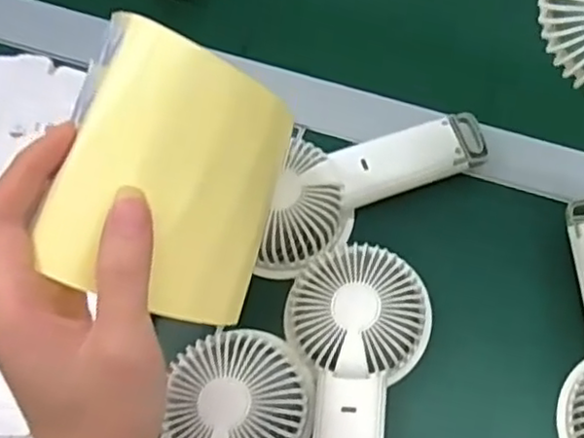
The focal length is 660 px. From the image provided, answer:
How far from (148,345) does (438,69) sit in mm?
307

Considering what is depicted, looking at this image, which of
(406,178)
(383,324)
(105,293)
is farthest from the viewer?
(406,178)

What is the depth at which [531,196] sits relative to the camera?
423mm

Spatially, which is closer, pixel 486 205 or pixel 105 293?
pixel 105 293

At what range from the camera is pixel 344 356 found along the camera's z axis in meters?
0.378

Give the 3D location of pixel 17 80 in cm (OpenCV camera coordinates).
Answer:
(-17.8, -9.2, 48.5)

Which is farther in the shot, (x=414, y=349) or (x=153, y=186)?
(x=414, y=349)

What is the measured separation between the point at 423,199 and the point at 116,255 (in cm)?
22.1

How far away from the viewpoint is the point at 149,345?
0.291 m

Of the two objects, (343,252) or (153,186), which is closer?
(153,186)

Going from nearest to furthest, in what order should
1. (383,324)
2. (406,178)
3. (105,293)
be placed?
(105,293) → (383,324) → (406,178)

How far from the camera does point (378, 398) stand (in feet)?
1.224

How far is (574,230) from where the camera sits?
0.398 m

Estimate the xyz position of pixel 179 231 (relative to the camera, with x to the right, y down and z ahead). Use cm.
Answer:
(-4.6, 0.5, 29.7)

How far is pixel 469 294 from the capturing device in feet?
1.365

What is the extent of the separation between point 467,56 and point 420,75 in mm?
40

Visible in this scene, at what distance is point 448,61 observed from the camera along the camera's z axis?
48.8cm

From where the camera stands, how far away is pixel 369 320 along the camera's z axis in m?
0.380

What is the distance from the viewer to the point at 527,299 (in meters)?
0.408

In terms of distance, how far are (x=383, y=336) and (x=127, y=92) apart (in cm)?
19.4

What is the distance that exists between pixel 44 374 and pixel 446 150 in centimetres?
26.5

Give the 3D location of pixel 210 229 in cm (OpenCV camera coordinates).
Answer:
(-3.5, 0.5, 31.3)

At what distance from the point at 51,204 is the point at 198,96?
7.4 centimetres
